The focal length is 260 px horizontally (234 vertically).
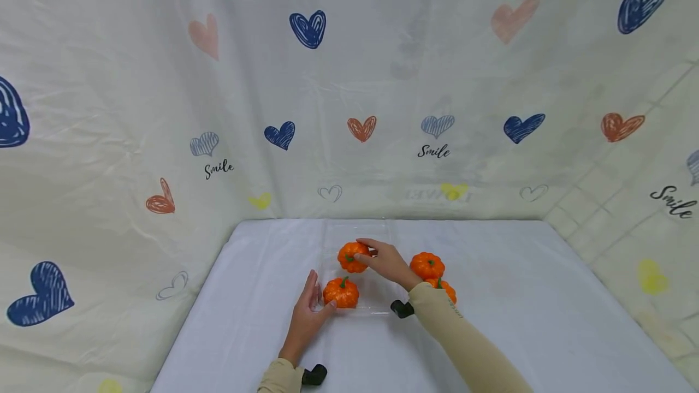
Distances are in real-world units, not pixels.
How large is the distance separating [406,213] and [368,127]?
0.37 meters

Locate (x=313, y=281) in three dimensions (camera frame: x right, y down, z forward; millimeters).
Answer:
(-64, 220, 596)

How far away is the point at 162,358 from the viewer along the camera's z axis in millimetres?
586

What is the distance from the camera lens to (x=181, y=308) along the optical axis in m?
0.64

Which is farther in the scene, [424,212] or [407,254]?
[424,212]

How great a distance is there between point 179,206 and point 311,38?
1.571 feet

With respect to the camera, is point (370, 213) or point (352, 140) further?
point (370, 213)

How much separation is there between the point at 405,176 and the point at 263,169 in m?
0.42

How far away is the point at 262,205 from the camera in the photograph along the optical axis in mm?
820

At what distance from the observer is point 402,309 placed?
19.59 inches

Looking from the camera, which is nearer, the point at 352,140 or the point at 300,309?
the point at 300,309

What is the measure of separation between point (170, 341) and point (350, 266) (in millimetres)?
469

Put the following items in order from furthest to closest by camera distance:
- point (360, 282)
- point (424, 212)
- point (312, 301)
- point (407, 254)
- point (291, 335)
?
point (424, 212) → point (407, 254) → point (360, 282) → point (312, 301) → point (291, 335)

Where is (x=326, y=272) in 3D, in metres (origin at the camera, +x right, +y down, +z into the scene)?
(-0.039, 0.226, 0.689)

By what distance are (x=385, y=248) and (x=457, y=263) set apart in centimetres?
27.1

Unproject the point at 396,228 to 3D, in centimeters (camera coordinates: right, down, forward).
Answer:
(17.6, 11.2, 81.3)

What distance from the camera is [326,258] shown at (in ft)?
2.38

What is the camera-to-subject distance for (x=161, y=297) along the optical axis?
0.56 metres

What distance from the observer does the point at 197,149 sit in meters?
0.61

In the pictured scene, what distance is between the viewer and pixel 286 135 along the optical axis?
677 millimetres

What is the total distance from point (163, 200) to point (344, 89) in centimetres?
46.6

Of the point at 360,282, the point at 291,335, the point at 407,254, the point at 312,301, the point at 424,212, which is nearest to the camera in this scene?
the point at 291,335

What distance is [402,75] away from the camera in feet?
1.94
